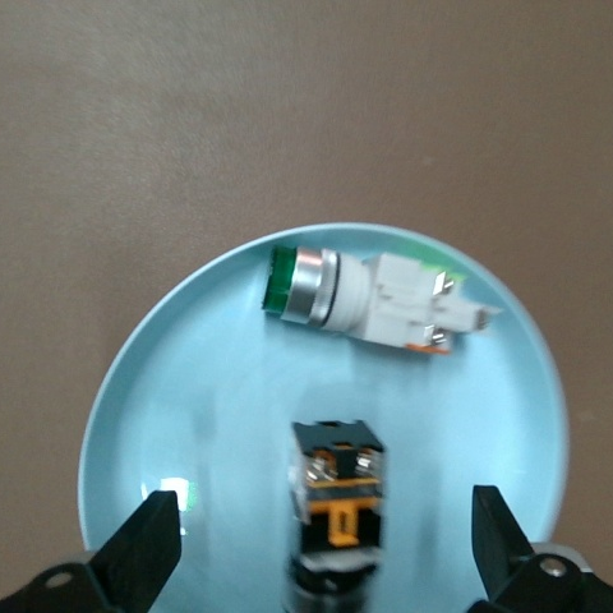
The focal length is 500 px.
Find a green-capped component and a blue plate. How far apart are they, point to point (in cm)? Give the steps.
Green-capped component: pixel (284, 256), depth ~ 17.1 cm
Blue plate: pixel (207, 386), depth ~ 18.6 cm
Offset across the image ~ 5.7 cm
Depth offset = 18.6 - 17.1 = 1.5 cm
Straight-line distance = sqrt(offset across the image**2 + depth offset**2) = sqrt(5.7**2 + 1.5**2) = 5.9 cm
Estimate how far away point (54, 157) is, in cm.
17.1
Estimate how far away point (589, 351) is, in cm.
23.2
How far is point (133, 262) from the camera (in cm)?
17.9
